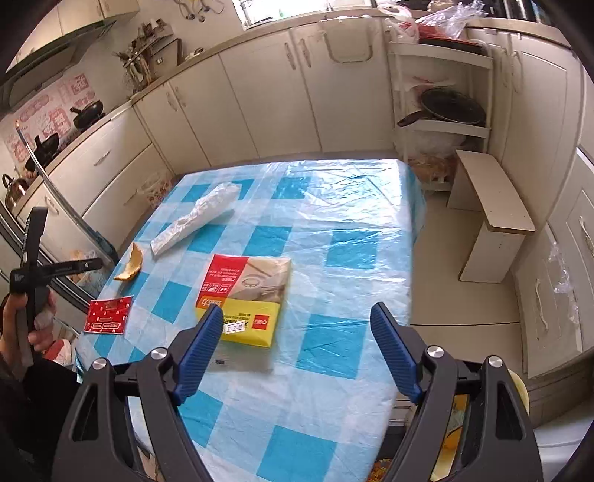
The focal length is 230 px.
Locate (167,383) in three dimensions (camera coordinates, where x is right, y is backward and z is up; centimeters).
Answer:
(-4.4, -5.8, -4.6)

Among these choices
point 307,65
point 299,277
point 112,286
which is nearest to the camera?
point 299,277

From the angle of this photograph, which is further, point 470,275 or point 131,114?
point 131,114

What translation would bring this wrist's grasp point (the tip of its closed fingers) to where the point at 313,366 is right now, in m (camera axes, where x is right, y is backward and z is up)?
(0.013, -0.052, -0.067)

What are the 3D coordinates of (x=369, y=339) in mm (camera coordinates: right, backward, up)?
(63, -183, -81)

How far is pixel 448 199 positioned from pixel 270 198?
0.76 metres

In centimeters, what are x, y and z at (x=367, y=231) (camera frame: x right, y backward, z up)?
(8.4, -26.3, 2.0)

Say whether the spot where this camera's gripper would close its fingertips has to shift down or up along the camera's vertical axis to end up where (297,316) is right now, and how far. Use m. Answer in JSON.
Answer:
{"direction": "down", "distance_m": 0.031}

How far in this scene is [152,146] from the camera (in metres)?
1.24

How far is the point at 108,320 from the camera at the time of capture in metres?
0.27

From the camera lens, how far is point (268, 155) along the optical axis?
119.9 cm

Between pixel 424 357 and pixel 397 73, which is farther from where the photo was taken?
pixel 397 73

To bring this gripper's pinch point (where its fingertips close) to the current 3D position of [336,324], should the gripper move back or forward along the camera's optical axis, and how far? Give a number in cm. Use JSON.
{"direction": "forward", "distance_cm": 7.3}

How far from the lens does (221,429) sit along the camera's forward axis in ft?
0.50

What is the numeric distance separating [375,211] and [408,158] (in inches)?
26.50

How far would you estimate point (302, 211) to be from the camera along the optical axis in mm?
314

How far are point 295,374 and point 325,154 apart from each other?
3.644ft

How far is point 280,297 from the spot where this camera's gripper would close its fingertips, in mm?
94

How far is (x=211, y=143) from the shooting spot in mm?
1205

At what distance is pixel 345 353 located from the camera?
181 millimetres

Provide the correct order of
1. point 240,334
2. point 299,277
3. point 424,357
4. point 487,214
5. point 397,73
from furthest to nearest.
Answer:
1. point 397,73
2. point 487,214
3. point 299,277
4. point 240,334
5. point 424,357

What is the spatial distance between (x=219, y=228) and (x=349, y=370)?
10.73 inches

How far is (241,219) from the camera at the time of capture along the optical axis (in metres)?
0.34

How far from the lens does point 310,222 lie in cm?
29.7

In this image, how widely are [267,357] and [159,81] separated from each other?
146.9 cm

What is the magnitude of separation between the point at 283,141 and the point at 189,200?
835 millimetres

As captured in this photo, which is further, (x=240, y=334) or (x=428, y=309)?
(x=428, y=309)
